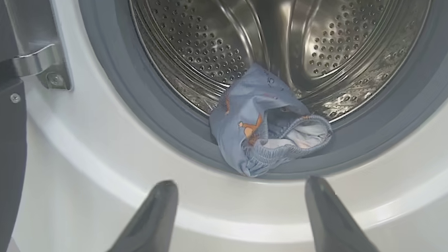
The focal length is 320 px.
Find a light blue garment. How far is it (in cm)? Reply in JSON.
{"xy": [266, 130], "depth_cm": 34.5}
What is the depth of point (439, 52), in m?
0.286
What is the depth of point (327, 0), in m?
0.593
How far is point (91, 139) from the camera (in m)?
0.328
